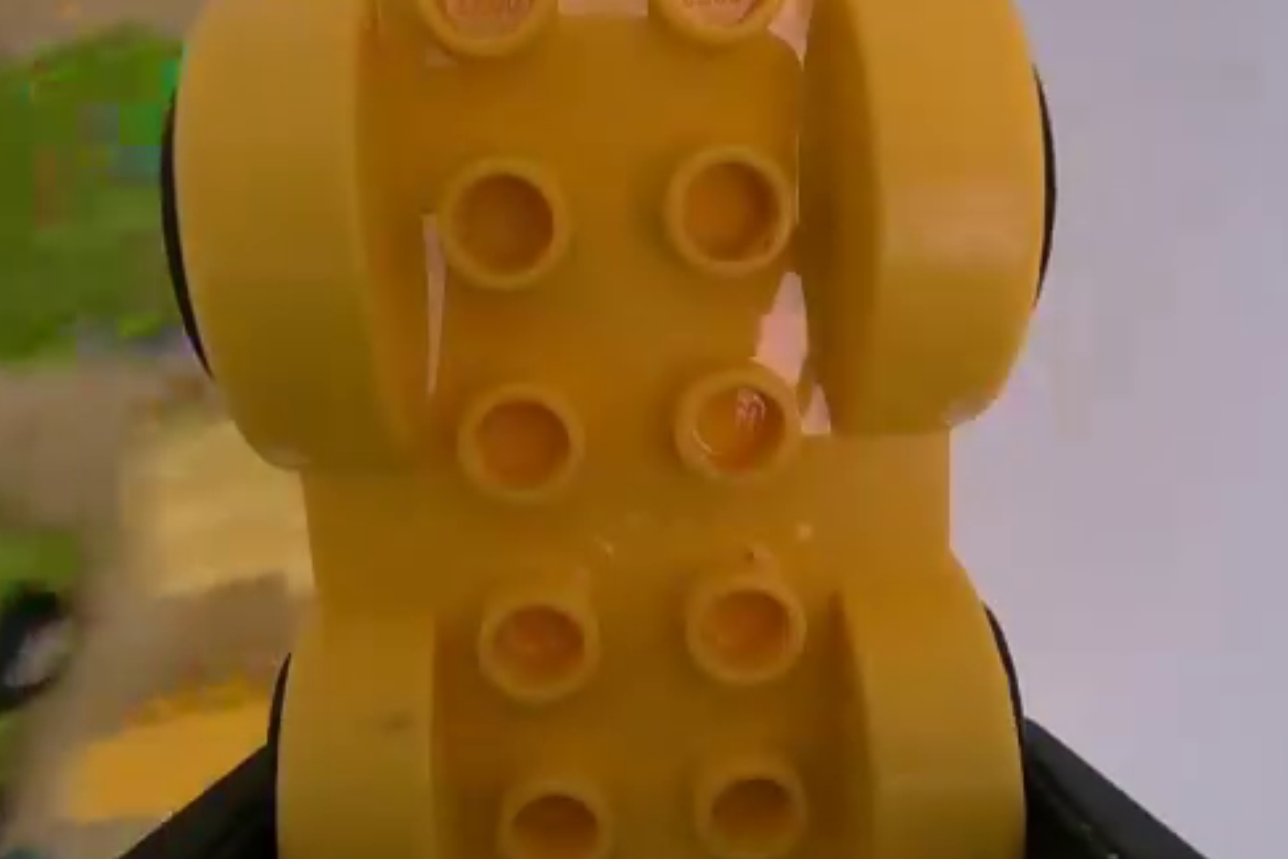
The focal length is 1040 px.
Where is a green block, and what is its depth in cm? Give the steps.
Pixel: (46, 188)
Edge pixels: (27, 59), (76, 338)
Span in the image = sqrt((76 - 27)^2 + (338 - 59)^2) = 283 px
Real span: about 6.1 cm
Depth = focal length * real span / span in the image = 1040 * 6.1 / 283 = 22.4 cm
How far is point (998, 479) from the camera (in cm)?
27.4
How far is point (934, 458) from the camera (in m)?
0.08
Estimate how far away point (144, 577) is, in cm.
25.9
